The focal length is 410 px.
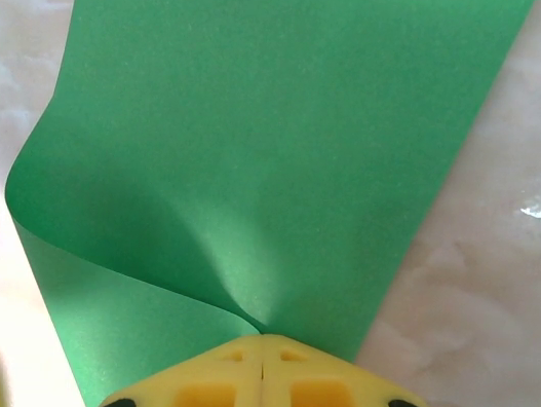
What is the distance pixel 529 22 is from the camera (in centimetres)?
6.8

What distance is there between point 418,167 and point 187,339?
6.7 centimetres

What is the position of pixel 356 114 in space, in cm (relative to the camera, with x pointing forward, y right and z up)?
(7.8, 1.7, 1.7)

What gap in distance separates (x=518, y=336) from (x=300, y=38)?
7.0 centimetres

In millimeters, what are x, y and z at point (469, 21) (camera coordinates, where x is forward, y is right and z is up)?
(70, 35, 32)

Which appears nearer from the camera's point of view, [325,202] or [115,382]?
[325,202]

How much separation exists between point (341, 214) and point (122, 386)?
0.078 m

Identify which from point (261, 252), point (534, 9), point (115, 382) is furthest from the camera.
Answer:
point (115, 382)

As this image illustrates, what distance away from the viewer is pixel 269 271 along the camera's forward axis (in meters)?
0.089

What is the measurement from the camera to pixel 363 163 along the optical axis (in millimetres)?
79

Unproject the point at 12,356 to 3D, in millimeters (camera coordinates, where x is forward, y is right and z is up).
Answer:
(128, -83, -49)

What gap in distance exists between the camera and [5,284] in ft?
0.404

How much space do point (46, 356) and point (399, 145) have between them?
119 millimetres

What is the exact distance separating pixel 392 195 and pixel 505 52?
0.031 meters

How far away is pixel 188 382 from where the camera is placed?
0.228ft

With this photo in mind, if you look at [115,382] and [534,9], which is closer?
[534,9]

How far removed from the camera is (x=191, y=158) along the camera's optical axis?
3.57 inches

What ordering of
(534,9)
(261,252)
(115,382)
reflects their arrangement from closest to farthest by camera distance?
1. (534,9)
2. (261,252)
3. (115,382)

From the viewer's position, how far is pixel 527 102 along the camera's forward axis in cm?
7.0

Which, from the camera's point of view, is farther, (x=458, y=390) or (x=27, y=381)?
(x=27, y=381)

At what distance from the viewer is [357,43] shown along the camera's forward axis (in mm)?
76

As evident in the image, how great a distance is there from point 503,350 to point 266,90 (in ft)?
0.225

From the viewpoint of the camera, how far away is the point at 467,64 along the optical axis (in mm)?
71
